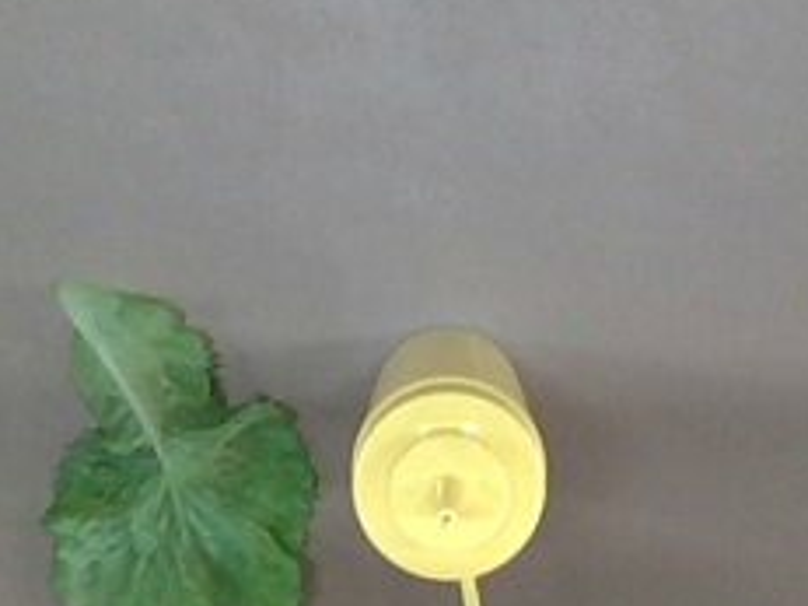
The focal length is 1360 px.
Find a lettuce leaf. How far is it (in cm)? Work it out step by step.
Location: (176, 485)
Edge pixels: (60, 465), (315, 481)
Size in the image = √((315 − 60)² + (481 − 465)²) = 256 px
Real size ≈ 11.1 cm
Distance = focal length × real size ÷ size in the image = 1360 × 11.1 ÷ 256 = 59.0 cm
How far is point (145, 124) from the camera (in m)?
0.584
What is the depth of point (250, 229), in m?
0.587
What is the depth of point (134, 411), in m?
0.569
